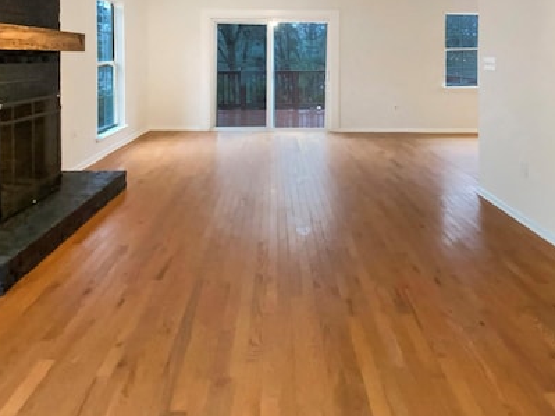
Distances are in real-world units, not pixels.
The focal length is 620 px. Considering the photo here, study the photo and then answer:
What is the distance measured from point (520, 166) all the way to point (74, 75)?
4251mm

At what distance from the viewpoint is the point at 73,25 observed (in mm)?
5991

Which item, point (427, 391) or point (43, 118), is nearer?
point (427, 391)

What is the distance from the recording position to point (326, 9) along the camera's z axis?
954 cm

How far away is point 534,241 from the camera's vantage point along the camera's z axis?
13.6ft

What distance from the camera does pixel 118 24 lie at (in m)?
8.06

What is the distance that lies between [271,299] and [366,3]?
24.9ft

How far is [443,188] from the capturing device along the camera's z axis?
19.1 feet

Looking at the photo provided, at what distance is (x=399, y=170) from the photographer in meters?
6.74

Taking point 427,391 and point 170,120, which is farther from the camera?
point 170,120

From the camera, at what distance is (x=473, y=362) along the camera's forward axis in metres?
2.49

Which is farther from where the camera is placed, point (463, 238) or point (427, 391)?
point (463, 238)

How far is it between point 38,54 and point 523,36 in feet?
12.1

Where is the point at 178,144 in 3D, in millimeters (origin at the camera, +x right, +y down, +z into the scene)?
(-1366, -889, 8536)

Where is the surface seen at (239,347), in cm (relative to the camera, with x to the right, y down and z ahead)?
(-16, 57, 262)

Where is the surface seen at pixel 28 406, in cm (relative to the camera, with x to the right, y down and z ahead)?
(-85, 67, 216)

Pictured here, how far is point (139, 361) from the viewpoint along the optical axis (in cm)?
249

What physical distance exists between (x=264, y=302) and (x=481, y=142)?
3132 millimetres

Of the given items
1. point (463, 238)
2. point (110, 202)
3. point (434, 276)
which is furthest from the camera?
point (110, 202)

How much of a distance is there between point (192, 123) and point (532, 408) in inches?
327

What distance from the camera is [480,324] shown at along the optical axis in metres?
2.85

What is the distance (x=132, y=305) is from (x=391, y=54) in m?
7.79

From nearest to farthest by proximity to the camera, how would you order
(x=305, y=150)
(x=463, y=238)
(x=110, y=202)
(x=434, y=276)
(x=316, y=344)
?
(x=316, y=344) < (x=434, y=276) < (x=463, y=238) < (x=110, y=202) < (x=305, y=150)
